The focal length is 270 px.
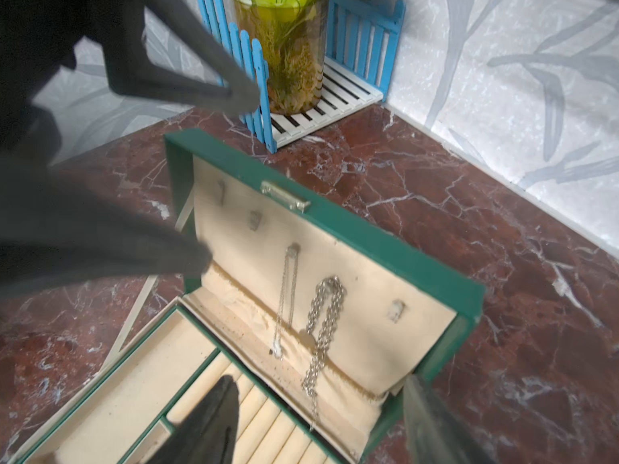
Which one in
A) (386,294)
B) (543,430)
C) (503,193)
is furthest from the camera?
(503,193)

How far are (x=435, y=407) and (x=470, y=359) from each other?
287 mm

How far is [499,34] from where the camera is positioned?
391 mm

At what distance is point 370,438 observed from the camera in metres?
0.220

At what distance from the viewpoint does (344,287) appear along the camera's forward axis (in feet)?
0.614

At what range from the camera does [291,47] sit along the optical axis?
46.5cm

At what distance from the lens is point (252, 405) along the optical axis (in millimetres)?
242

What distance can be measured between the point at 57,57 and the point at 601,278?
563mm

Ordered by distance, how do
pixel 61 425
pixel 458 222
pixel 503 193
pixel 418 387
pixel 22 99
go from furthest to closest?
1. pixel 503 193
2. pixel 458 222
3. pixel 61 425
4. pixel 22 99
5. pixel 418 387

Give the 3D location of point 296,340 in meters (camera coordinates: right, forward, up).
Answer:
(-0.011, 0.234, -0.087)

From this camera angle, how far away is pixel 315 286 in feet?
0.662

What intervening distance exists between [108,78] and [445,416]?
17.5 cm

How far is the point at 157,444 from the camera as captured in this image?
236 millimetres

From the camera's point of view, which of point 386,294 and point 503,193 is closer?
point 386,294

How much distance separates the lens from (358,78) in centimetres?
61.7

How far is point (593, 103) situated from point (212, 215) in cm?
49.5

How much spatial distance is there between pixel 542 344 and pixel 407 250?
0.973 feet

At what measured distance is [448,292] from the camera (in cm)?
12.9

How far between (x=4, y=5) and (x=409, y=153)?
0.496 meters

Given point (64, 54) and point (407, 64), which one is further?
point (407, 64)

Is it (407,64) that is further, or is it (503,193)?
(407,64)

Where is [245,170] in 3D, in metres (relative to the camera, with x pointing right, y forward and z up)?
(-0.042, 0.181, 0.038)

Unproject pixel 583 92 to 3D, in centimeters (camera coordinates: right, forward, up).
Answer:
(36.6, 34.7, 17.3)
